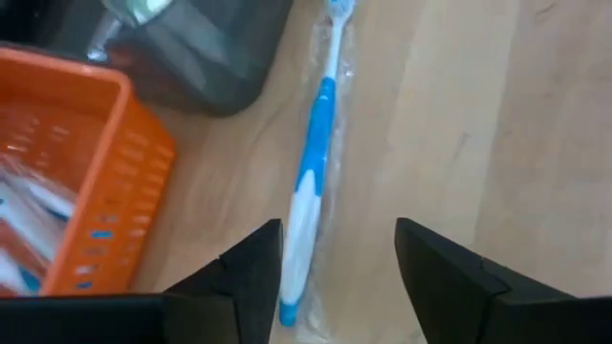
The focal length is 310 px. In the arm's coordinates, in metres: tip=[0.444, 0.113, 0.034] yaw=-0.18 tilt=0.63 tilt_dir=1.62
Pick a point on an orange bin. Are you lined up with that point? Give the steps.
Orange bin: at (81, 132)
Spot straight below the gripper: (343, 236)
Offset right in the image ≈ -0.151 m
Offset up in the image ≈ 0.062 m
Image right, in the arm's axes = (cos(yaw), sin(yaw)) = (cos(-0.18), sin(-0.18)) = (0.984, -0.179)
Image up, in the arm's axes = (-sin(yaw), cos(yaw)) = (0.179, 0.984)
Move = offset right * image right + offset up * image up = -0.151 * (0.984, -0.179) + 0.062 * (0.179, 0.984) = (-0.137, 0.088) m
Target = tip + move = (0.444, 0.113) + (-0.137, 0.088) = (0.307, 0.201) m
Distance to move = sqrt((-0.137)^2 + 0.088^2) = 0.163 m
Lined up (within 0.02 m)? 0.163 >= 0.02, so no
